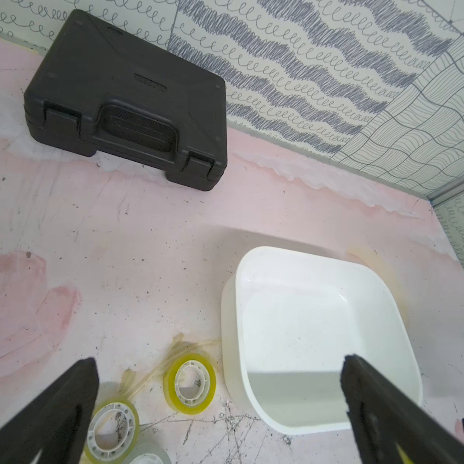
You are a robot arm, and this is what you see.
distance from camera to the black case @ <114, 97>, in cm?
Around 30.7 cm.

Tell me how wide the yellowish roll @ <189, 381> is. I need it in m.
0.051 m or so.

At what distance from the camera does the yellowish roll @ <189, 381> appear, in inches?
It's 10.4 in away.

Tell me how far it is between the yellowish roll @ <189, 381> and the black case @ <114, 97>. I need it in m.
approx 0.306 m

